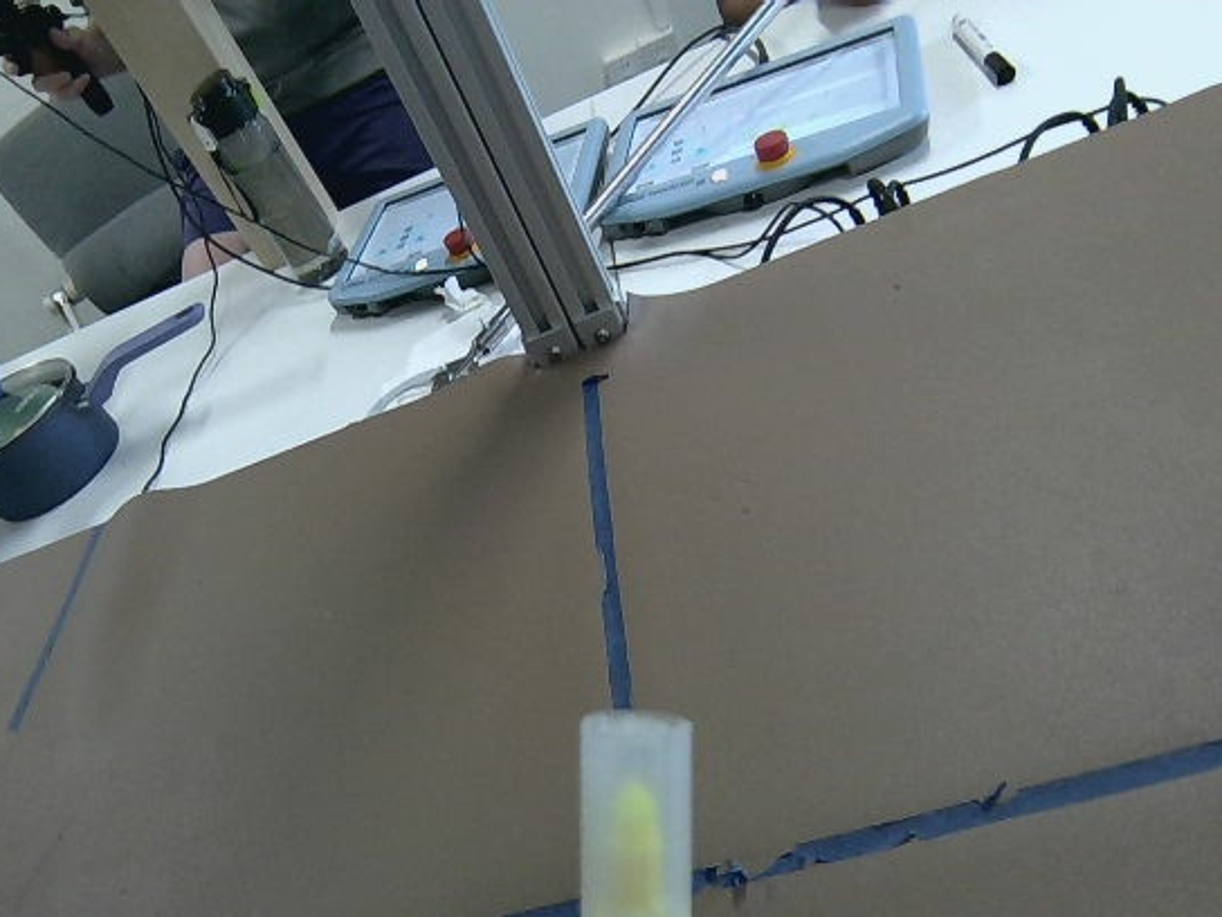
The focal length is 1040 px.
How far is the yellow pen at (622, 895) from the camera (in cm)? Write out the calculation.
Actual span ≈ 1.3 cm
Edges: (582, 895), (690, 895)
Apparent span = 690 - 582 = 108 px
Depth = focal length * actual span / apparent span = 1040 * 1.3 / 108 = 12.5 cm
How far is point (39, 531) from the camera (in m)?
1.06
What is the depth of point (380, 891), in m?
0.45
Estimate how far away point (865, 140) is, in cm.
86.7
